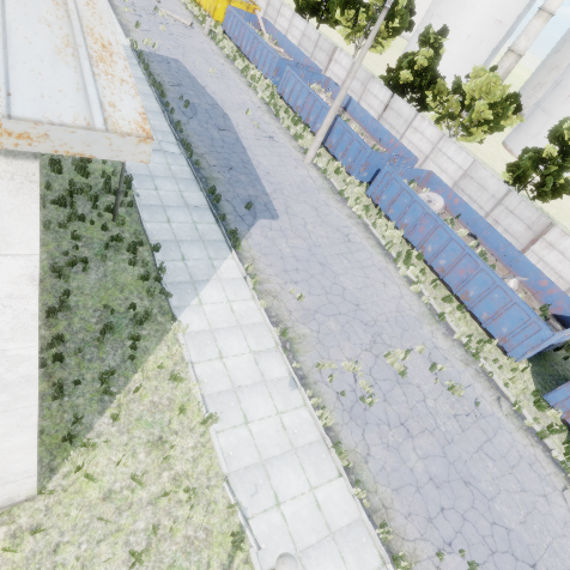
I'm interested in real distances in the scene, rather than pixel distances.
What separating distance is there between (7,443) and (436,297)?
17.1 metres

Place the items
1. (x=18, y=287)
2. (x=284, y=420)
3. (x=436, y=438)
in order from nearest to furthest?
(x=18, y=287)
(x=284, y=420)
(x=436, y=438)

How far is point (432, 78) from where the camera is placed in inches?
1239

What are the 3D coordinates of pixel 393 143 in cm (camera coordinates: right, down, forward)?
(740, -984, 2634)

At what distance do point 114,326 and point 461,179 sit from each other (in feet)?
77.7

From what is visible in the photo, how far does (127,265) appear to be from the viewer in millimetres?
12063

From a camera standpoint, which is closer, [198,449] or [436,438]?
[198,449]

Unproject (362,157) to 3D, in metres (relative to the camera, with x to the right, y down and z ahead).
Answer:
(4.62, -7.76, 23.05)

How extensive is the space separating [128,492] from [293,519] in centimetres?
384

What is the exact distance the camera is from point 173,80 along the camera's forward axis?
76.6 feet

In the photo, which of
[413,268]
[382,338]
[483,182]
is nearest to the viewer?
[382,338]

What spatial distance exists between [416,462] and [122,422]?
27.5 ft

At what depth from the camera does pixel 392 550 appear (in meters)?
9.77

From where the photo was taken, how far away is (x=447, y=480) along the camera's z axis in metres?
11.8

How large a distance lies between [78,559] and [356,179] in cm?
2187

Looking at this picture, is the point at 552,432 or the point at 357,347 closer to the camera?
the point at 357,347

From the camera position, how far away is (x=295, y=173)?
2150cm

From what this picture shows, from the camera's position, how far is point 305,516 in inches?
370

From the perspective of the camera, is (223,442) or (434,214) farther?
(434,214)

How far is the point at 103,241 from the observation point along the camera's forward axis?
1230cm

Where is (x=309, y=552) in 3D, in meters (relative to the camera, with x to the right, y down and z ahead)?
(0.52, 5.94, 8.91)

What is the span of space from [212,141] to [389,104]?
54.5 feet

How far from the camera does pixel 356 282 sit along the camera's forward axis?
16.8m
